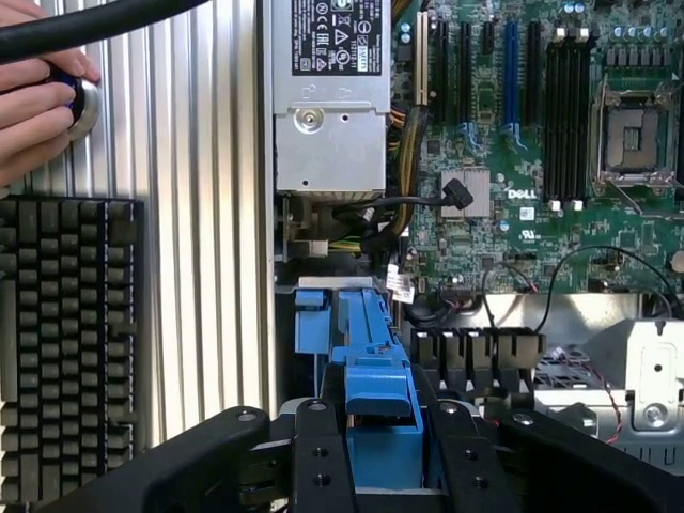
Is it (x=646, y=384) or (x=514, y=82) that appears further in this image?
(x=514, y=82)

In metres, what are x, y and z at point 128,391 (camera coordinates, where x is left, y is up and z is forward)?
(0.202, -0.124, 0.395)

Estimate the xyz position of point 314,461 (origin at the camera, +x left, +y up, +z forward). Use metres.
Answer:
(0.005, -0.040, 0.083)

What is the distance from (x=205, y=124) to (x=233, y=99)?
0.036 meters

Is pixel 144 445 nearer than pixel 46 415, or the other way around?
pixel 46 415

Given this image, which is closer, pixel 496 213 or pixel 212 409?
pixel 496 213

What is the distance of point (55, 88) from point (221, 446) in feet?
1.209

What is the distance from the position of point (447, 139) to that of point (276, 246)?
21.5 cm

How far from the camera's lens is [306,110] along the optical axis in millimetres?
238

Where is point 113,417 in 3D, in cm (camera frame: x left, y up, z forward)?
(21.4, -14.7, 39.1)

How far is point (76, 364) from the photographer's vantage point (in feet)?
1.265

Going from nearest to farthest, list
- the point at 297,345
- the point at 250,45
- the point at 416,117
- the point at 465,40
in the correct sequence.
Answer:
1. the point at 297,345
2. the point at 416,117
3. the point at 465,40
4. the point at 250,45

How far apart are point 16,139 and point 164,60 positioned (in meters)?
0.153

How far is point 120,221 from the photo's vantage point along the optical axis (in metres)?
0.386

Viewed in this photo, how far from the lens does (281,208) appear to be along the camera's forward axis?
26.4 centimetres

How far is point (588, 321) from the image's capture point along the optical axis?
0.413 m

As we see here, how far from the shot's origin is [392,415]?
0.110 meters

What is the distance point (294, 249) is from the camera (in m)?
0.277

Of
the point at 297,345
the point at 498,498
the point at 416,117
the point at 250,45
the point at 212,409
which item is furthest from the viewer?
the point at 212,409

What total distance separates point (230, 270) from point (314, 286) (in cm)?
18.4

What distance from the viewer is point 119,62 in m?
0.403

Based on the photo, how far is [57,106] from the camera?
343 millimetres
